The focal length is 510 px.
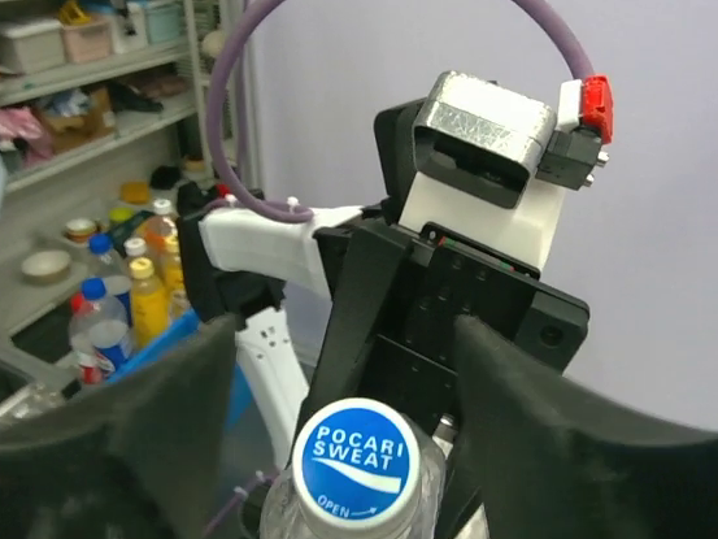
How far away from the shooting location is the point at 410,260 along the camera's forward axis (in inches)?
7.85

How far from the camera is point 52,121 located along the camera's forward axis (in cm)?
192.4

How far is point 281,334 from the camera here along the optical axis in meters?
0.56

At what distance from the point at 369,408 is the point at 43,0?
93.91 inches

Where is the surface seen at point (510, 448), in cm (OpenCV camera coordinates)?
(2.6, 3.1, 8.8)

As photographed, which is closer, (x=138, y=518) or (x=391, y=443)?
(x=138, y=518)

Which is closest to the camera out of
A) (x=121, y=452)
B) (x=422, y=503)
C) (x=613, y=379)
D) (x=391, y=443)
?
(x=121, y=452)

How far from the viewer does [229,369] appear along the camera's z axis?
0.440ft

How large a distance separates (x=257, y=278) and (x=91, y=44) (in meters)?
1.99

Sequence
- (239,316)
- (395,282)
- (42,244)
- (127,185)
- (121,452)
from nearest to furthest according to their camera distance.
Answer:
(121,452) → (395,282) → (239,316) → (42,244) → (127,185)

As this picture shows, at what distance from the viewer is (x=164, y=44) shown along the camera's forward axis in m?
2.32

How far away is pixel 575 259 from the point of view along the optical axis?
629mm

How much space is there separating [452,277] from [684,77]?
45.2 centimetres

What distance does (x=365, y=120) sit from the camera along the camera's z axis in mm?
660

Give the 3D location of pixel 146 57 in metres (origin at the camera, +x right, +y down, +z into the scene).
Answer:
(-0.935, -0.929, 2.218)

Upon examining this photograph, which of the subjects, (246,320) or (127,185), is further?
(127,185)

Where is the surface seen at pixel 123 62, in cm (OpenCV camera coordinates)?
(-99.0, -86.9, 212.9)

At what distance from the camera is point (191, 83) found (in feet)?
8.54

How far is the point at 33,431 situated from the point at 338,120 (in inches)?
25.40

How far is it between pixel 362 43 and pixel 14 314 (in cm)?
204.8

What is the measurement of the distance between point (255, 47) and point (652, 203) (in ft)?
1.74

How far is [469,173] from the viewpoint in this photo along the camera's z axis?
178mm

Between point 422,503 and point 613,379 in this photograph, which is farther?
point 613,379
